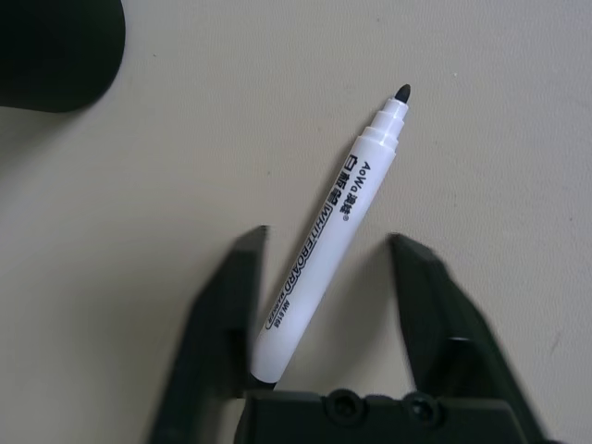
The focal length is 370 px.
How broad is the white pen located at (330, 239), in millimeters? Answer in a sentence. The real-world width of the white pen located at (330, 239) is close to 14 mm.
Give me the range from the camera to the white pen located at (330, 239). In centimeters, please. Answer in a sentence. The distance between the lens and the white pen located at (330, 239) is 12.6 cm.
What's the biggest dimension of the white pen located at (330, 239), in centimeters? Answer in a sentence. Measured along its longest side, the white pen located at (330, 239) is about 11.9 cm.
